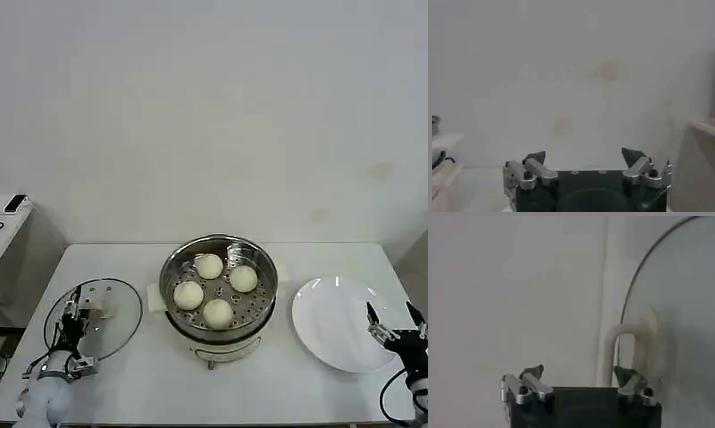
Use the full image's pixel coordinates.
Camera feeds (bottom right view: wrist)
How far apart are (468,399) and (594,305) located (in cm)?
43.8

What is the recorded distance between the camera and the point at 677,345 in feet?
0.634

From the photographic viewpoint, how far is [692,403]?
0.172 meters

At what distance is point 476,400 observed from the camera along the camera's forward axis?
20.76 inches

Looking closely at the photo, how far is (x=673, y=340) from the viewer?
0.199 metres

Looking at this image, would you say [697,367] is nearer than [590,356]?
Yes

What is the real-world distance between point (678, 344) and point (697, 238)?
0.323 feet

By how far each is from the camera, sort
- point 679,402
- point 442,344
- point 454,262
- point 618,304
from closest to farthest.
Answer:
1. point 679,402
2. point 618,304
3. point 454,262
4. point 442,344

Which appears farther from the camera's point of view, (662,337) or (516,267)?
(516,267)

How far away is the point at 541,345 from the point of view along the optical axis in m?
0.514

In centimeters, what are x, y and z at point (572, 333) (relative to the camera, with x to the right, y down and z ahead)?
(-0.3, 3.0, 51.4)

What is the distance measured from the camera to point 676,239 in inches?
7.59

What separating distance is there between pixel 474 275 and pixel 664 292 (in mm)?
436

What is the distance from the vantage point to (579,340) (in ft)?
1.705

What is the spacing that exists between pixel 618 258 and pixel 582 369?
1.023ft

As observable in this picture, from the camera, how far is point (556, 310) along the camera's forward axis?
499 millimetres

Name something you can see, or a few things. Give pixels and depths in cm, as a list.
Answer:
- handle (627,351): 30.1 cm

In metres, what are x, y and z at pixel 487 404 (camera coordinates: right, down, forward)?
(-0.243, 0.234, 0.532)
